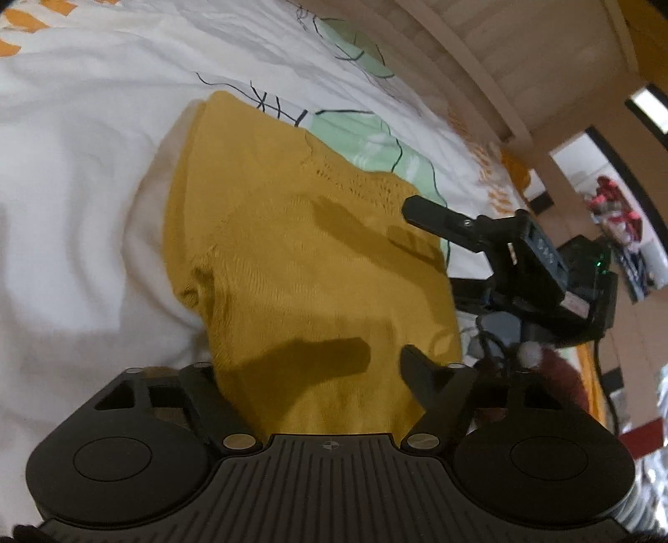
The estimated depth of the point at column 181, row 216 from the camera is 136mm.
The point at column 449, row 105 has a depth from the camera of 824mm.
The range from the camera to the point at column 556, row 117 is 981mm.
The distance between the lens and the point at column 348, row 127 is 315mm.
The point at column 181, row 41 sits 203mm from the camera.
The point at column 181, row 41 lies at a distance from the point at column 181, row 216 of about 216mm.
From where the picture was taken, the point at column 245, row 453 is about 58mm away.
